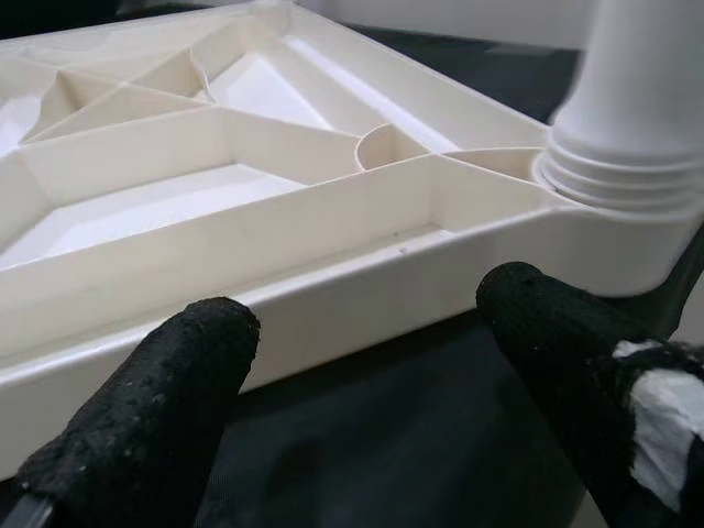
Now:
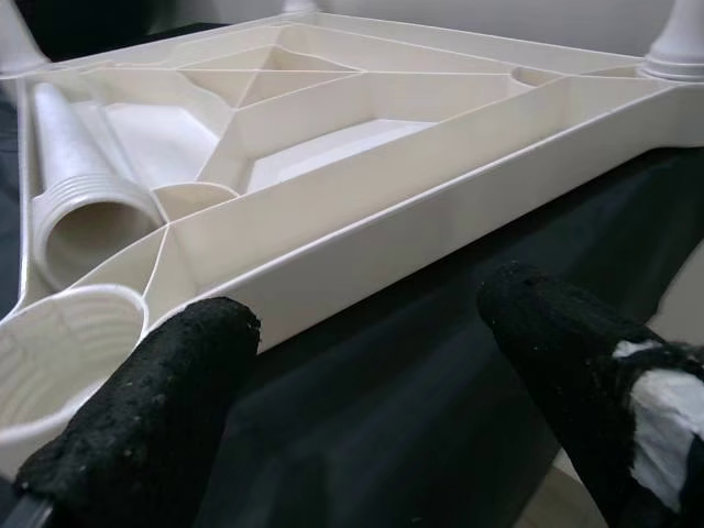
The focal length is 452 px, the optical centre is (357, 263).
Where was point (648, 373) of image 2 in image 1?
on the gripper
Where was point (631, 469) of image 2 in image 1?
on the gripper
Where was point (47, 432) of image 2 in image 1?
out of view
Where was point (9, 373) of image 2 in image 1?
out of view
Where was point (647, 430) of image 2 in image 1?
on the gripper
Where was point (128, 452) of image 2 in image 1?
on the gripper
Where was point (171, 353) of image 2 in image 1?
on the gripper
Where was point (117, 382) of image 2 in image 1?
on the gripper
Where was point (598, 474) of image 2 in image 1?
on the gripper
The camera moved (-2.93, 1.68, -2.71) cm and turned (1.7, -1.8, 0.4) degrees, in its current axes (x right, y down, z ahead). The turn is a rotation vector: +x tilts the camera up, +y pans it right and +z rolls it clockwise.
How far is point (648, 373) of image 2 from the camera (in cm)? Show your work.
Same point in image 1: it moves with the camera, so can't triangulate
Depth ≈ 5.7 cm
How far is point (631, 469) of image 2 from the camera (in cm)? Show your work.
Same point in image 1: it moves with the camera, so can't triangulate
Depth ≈ 6.1 cm
